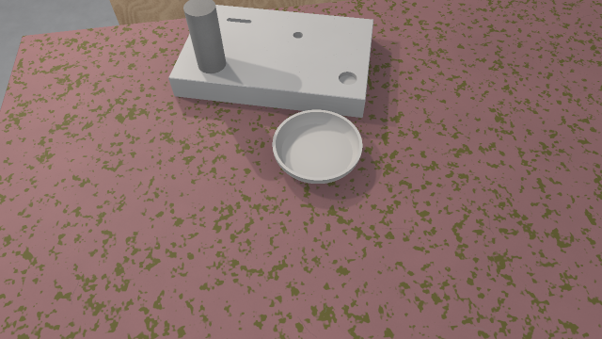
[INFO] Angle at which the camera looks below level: 55°
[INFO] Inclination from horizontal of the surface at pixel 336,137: 0°
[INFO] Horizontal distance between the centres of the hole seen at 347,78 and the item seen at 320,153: 6.2 centimetres
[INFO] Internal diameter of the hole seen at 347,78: 1.4 centimetres
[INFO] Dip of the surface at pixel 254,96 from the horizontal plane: 90°
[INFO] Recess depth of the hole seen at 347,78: 0.4 centimetres
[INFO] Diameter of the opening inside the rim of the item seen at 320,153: 5.9 centimetres
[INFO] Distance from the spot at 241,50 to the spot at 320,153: 11.1 centimetres
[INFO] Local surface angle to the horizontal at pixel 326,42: 0°
